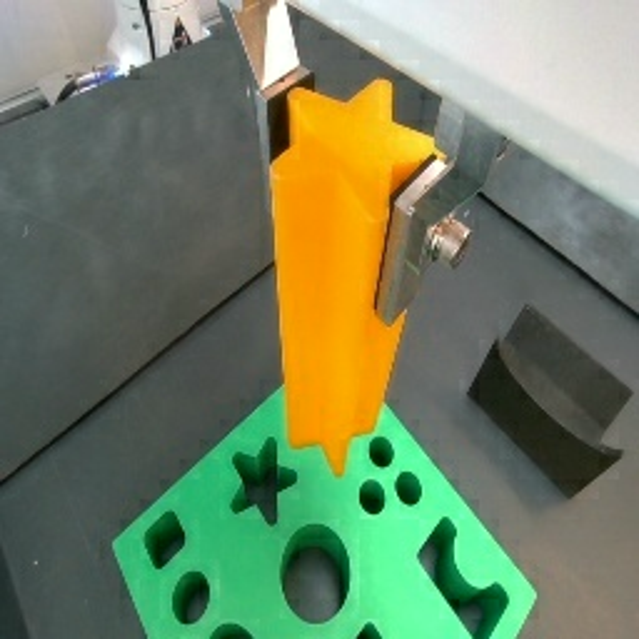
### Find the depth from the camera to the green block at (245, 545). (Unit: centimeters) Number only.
29.9

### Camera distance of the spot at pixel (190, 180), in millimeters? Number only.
435

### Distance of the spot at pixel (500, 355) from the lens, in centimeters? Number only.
37.3

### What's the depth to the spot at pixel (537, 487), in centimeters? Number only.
37.9

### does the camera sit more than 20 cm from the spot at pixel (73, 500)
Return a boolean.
True

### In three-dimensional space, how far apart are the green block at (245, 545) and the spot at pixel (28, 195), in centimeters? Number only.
30.3

